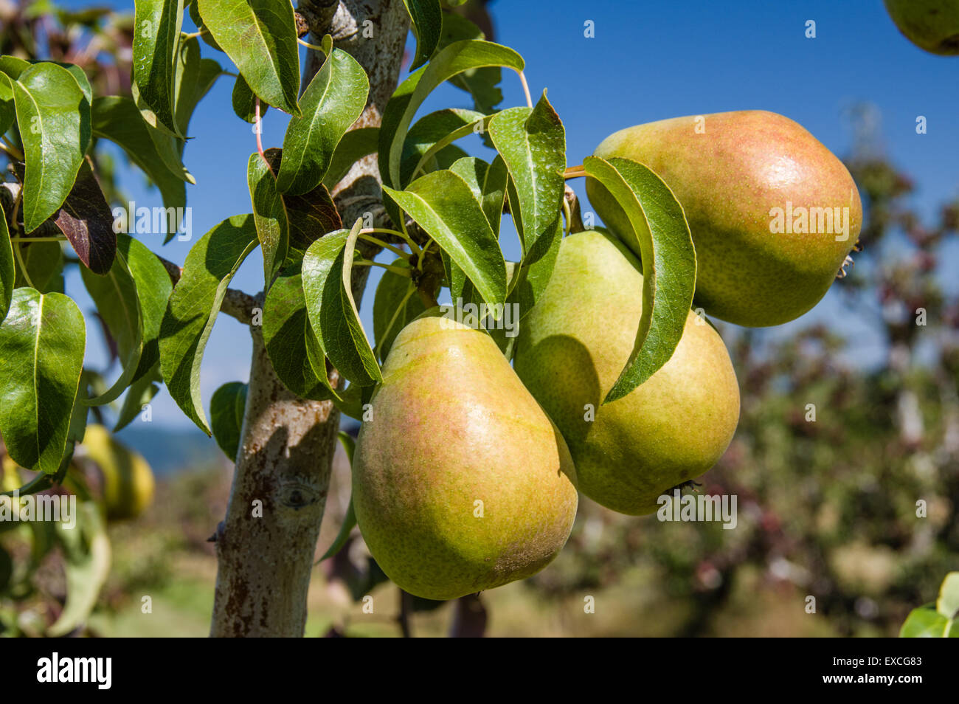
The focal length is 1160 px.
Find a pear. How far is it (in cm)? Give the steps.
Location: (459, 467)
Edges: (431, 312), (479, 588)
Span in pixels = √((479 − 431)² + (588 − 312)²) = 280 px
Real span ≈ 9.1 cm
Depth = focal length × real span / span in pixels = 1160 × 9.1 / 280 = 37.7 cm
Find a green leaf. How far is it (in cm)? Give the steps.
Location: (656, 264)
Edges: (641, 164), (660, 367)
Span in pixels = √((660 − 641)² + (367 − 164)²) = 204 px
Real span ≈ 6.5 cm
Depth = focal length × real span / span in pixels = 1160 × 6.5 / 204 = 37.0 cm
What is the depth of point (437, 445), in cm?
37.0
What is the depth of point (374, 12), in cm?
47.1
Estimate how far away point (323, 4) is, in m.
0.436
